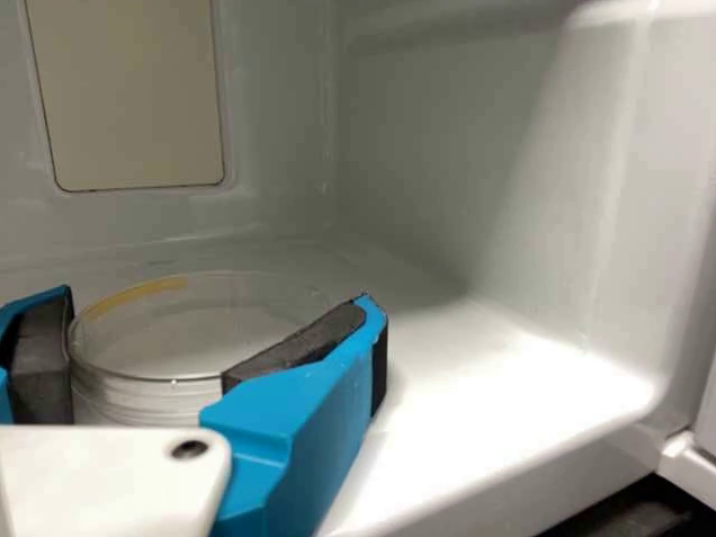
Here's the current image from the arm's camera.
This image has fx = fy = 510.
Q1. When you look at this picture and think about how far things are from the camera, which would you say is nearer, the surface at (161,79) or the incubator at (506,224)?
A1. The incubator at (506,224) is nearer.

Q2. Is it the surface at (33,274) or the surface at (530,154) that's farther from the camera?
A2. The surface at (33,274) is deeper.

Q3. Can you see whether the surface at (444,44) or the surface at (625,80) is farther from the camera?
A3. It would be the surface at (444,44).

Q4. What's the distance to the surface at (396,466) from the camera position? No need to be exact.
A4. 14 centimetres.

Q5. need distance the surface at (631,53) to the incubator at (506,224)
No need to be exact.
A5. About 8 centimetres.

Q6. how far away is the surface at (631,53) from the camera in this shot
No need to be exact.
A6. Roughly 16 centimetres.

Q7. need distance the surface at (161,79) to the surface at (444,44)
No need to be exact.
A7. Around 17 centimetres, point to point.

